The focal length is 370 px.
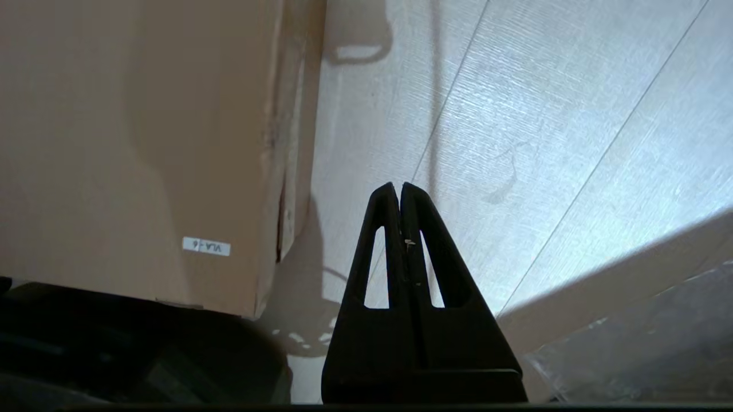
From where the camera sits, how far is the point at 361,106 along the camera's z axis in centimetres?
43.3

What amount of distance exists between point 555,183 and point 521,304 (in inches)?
7.63

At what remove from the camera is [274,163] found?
0.318 metres

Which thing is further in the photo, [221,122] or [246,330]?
[246,330]

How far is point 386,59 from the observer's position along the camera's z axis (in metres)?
0.404

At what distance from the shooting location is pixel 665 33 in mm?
362

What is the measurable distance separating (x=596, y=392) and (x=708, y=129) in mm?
421

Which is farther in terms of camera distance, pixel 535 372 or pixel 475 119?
pixel 535 372

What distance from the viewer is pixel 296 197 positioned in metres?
0.417

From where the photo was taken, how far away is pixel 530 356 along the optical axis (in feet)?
1.895

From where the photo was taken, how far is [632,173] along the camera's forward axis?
0.432 m

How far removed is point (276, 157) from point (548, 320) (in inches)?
18.39

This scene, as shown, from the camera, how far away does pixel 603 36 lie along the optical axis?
1.211 feet

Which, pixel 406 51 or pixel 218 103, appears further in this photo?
pixel 406 51

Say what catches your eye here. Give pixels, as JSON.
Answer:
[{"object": "box", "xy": [132, 143]}]

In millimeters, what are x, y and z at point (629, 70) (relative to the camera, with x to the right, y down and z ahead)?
(272, -144, 381)

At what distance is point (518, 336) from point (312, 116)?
0.448 m

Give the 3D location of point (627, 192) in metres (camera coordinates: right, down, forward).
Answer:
(0.314, -0.019, 0.444)
